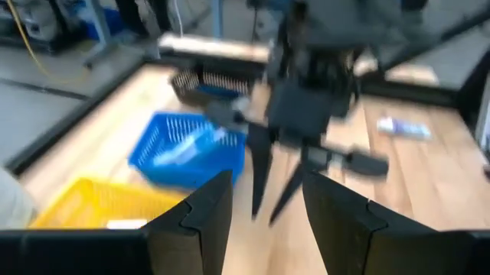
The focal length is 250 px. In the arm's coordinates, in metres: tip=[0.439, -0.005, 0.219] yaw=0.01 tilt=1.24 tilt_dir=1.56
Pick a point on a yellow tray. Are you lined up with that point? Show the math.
Yellow tray: at (96, 202)
Spot straight below the gripper: below the picture
Error right in the picture ~ -0.199 m
Error up in the picture ~ 0.125 m
Picture right, in the arm's axes = (cos(yaw), sin(yaw)) = (cos(0.01), sin(0.01)) = (1.000, 0.010)
Picture up, in the arm's axes = (-sin(yaw), cos(yaw)) = (-0.010, 1.000)
Move = error right * picture right + error up * picture up = -0.199 * (1.000, 0.010) + 0.125 * (-0.010, 1.000) = (-0.200, 0.123) m
Goal = tip + move = (0.439, -0.005) + (-0.200, 0.123) = (0.239, 0.118) m
Distance to move = sqrt((-0.200)**2 + 0.123**2) = 0.235 m
Lined up (within 0.02 m)? 0.235 >= 0.02, so no
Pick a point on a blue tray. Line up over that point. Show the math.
Blue tray: at (171, 126)
Spot straight below the gripper: below the picture
Error right in the picture ~ -0.129 m
Error up in the picture ~ 0.262 m
Picture right, in the arm's axes = (cos(yaw), sin(yaw)) = (cos(0.01), sin(0.01)) = (1.000, 0.010)
Picture up, in the arm's axes = (-sin(yaw), cos(yaw)) = (-0.010, 1.000)
Move = error right * picture right + error up * picture up = -0.129 * (1.000, 0.010) + 0.262 * (-0.010, 1.000) = (-0.132, 0.261) m
Goal = tip + move = (0.439, -0.005) + (-0.132, 0.261) = (0.307, 0.256) m
Distance to move = sqrt((-0.132)**2 + 0.261**2) = 0.292 m
Lined up before the move (within 0.02 m)? 0.292 >= 0.02, so no
